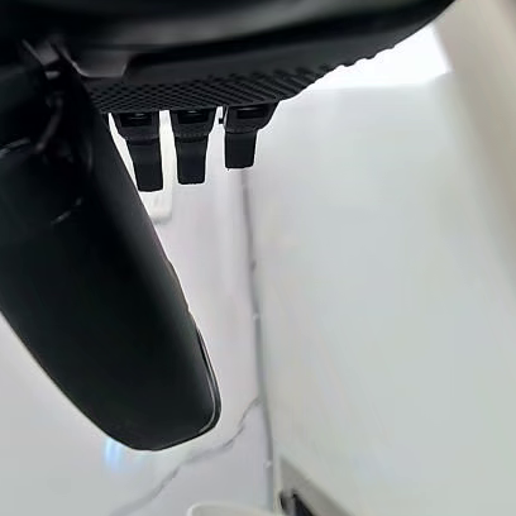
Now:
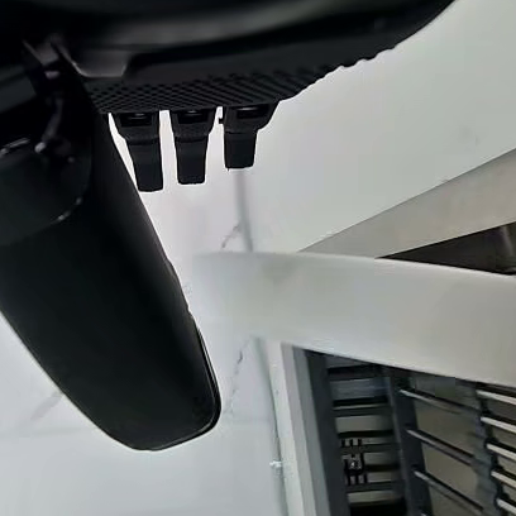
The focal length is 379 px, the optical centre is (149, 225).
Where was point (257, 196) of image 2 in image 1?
[275, 382]
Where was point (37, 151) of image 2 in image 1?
on the gripper
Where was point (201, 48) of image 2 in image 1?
on the gripper
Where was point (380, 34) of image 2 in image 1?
on the gripper
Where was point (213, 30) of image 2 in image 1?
on the gripper
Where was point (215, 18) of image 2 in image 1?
on the gripper
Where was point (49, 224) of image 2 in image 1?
on the gripper
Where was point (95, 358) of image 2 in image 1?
on the gripper
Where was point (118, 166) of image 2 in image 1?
on the gripper
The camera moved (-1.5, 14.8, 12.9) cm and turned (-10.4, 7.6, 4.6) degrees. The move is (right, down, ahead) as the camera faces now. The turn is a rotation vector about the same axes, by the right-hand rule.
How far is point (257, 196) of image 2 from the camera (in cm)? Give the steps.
Same point in image 1: (275, 382)
Lens distortion: small
Without the rotation = (275, 382) rotated by (10.4, -7.6, -4.6) degrees = (225, 295)
Shift in y = 295 - 196 = 99 px
Pixels from centre = 295 - 225 = 70 px
Depth = (focal length * move down - pixels from centre * move ahead) / shift = (379 * 14.8 - 70 * 12.9) / 99 = (5609.2 - 903) / 99 = 4706.2 / 99 = 47.5 cm
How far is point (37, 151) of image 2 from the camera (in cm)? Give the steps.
Same point in image 1: it moves with the camera, so can't triangulate
Depth by eye ≈ 5.2 cm
